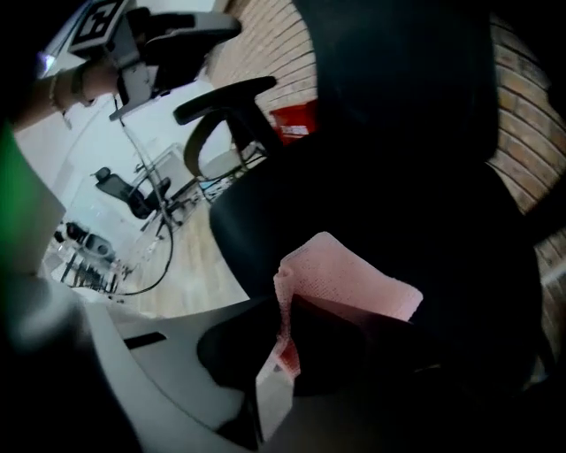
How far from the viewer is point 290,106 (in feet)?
1.596

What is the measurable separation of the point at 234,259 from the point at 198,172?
0.629 metres

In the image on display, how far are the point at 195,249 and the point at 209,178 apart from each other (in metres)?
0.666

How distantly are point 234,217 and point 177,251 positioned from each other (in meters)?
1.336

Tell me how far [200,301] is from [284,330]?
2.889ft

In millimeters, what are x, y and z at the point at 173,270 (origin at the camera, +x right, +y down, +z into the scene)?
(-985, 383, 942)

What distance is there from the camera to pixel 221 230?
200 mm

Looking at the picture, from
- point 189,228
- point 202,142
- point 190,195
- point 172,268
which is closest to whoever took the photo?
point 202,142

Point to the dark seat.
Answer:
(371, 203)

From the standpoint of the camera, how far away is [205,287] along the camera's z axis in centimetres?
73.7

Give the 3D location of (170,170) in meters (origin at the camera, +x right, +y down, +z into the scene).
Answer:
(-1.700, -0.830, 1.515)

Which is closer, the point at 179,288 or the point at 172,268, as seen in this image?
the point at 179,288

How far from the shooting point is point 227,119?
0.459 m

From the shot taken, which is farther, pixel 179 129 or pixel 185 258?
pixel 179 129

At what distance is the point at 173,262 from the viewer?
1003mm

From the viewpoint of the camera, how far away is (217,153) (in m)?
2.064

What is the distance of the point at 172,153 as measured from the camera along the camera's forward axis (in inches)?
56.06

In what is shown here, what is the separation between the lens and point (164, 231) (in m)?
1.465

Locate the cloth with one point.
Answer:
(350, 283)
